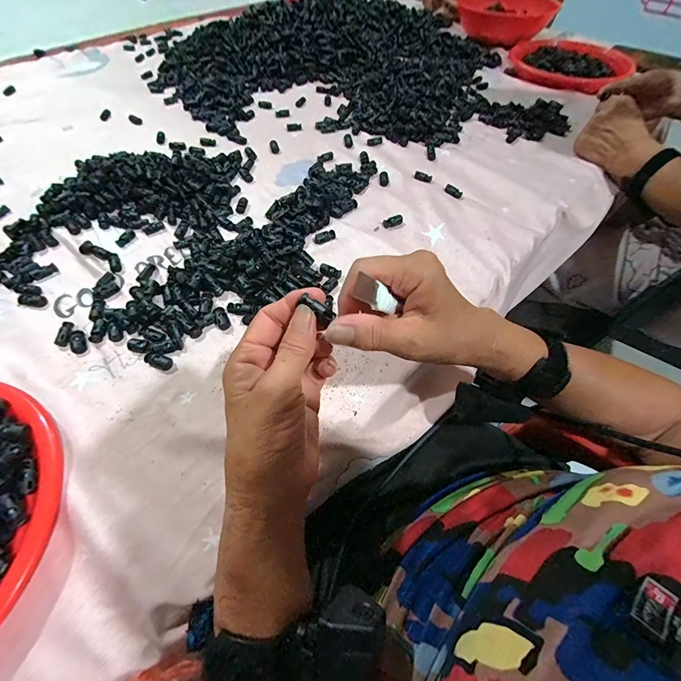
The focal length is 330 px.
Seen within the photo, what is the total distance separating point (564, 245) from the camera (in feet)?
1.59

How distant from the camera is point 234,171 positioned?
0.52 m

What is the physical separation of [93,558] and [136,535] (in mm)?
31

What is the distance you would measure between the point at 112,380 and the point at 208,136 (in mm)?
469

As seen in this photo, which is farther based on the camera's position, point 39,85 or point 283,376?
point 39,85

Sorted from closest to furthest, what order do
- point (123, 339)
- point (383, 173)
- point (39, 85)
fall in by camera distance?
point (123, 339), point (383, 173), point (39, 85)

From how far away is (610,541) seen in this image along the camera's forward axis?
176 millimetres

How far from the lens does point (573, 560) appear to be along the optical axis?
6.88 inches

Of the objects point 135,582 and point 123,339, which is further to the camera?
point 123,339

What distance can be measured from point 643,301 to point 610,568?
1.745 ft

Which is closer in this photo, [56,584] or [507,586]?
[507,586]

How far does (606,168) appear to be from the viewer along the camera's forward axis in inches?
20.44

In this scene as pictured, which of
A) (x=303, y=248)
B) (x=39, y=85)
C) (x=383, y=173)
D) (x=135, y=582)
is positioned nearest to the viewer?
(x=135, y=582)

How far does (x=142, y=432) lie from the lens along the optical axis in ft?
0.99

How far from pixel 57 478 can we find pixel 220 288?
228 millimetres

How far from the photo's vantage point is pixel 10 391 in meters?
0.30

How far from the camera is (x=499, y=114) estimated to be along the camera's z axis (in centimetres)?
59.9

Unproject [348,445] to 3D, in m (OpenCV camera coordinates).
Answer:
(0.007, 0.094, 0.299)

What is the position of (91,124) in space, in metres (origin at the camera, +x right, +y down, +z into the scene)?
(-0.445, -0.385, 0.594)

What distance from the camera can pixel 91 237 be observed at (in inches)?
17.48

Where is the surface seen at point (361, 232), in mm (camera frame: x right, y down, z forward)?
(28, -145, 448)

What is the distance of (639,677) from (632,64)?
103.1cm

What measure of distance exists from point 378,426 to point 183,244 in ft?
1.11
